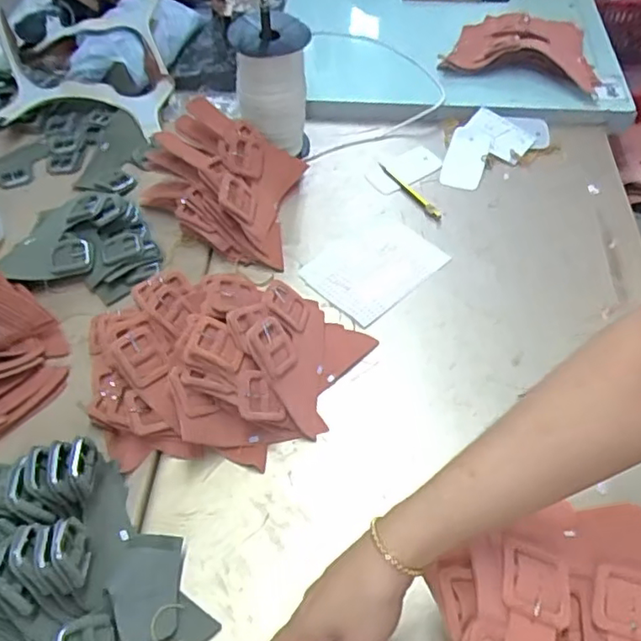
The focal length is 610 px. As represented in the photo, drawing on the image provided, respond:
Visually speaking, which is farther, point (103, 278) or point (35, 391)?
point (103, 278)

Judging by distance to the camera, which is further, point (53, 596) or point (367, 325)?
point (367, 325)

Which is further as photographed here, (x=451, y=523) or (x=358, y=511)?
(x=358, y=511)

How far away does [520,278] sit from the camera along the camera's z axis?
69.3 cm

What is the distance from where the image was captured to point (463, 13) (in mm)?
1057

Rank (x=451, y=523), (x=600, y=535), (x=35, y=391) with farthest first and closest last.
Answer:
1. (x=35, y=391)
2. (x=600, y=535)
3. (x=451, y=523)

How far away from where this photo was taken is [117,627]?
0.477 m

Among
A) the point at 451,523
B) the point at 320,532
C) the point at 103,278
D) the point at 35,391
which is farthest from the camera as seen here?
the point at 103,278

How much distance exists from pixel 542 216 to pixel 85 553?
0.615 metres

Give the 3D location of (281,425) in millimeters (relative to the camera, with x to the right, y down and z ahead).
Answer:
(-38, 101, 587)

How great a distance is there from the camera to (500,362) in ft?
2.055

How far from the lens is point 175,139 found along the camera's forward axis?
2.406 ft

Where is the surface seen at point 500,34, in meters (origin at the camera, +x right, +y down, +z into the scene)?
(0.267, -0.424, 0.903)

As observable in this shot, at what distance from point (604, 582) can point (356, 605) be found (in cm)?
17.0

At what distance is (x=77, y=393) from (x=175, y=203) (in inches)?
10.36

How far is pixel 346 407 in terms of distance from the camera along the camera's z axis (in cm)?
61.5

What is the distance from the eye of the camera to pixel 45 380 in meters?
0.626

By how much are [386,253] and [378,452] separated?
260 mm

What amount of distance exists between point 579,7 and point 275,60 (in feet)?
2.123

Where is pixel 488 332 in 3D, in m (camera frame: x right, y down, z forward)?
(0.179, 0.013, 0.651)

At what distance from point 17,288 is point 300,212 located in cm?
34.5

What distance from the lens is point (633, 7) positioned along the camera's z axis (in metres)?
1.443

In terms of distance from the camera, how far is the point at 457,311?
0.665 meters
